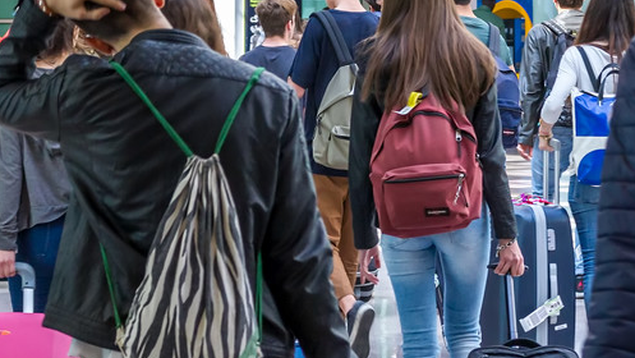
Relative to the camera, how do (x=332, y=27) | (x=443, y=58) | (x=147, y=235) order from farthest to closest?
(x=332, y=27) → (x=443, y=58) → (x=147, y=235)

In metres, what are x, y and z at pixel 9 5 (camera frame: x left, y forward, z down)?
(5.34, 28.61, -3.02)

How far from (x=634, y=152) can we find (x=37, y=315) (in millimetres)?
3199

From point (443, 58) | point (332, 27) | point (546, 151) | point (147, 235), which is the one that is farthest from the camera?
point (546, 151)

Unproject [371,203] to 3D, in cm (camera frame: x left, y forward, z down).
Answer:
(-19, 571, 9)

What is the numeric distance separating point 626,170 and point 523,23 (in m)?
19.9

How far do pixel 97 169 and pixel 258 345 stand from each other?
0.47 m

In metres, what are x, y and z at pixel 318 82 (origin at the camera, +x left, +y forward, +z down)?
(-0.01, 7.01, -0.42)

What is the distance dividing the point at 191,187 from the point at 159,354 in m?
0.32

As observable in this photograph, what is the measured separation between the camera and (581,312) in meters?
9.61

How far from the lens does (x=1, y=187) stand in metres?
6.11

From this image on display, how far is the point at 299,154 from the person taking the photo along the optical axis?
3335 mm

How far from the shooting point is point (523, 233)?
738cm

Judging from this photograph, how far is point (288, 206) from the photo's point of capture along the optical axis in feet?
10.8

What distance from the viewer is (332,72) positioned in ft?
22.8

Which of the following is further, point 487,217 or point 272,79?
point 487,217

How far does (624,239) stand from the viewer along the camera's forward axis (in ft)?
8.53

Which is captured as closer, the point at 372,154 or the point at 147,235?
the point at 147,235

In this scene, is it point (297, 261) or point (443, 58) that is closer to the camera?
point (297, 261)

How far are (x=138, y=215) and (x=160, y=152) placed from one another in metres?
0.13

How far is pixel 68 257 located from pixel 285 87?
1.82 feet

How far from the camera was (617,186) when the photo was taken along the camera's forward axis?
264cm

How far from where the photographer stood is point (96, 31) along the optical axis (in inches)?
132
